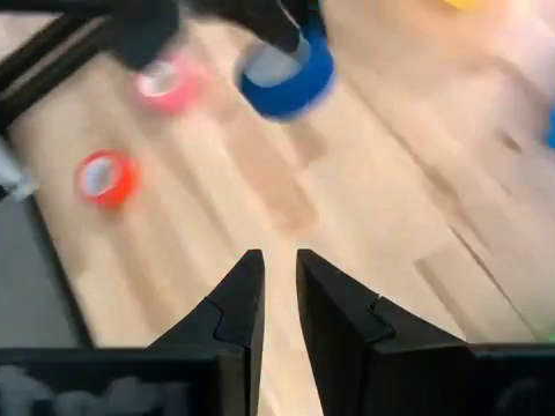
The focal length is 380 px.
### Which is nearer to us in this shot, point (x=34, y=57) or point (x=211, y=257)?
point (x=211, y=257)

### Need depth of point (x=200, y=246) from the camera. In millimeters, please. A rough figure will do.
381

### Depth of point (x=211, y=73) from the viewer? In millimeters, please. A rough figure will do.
417

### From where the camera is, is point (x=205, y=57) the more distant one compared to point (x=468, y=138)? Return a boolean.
True

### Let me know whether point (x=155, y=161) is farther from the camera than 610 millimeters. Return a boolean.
False

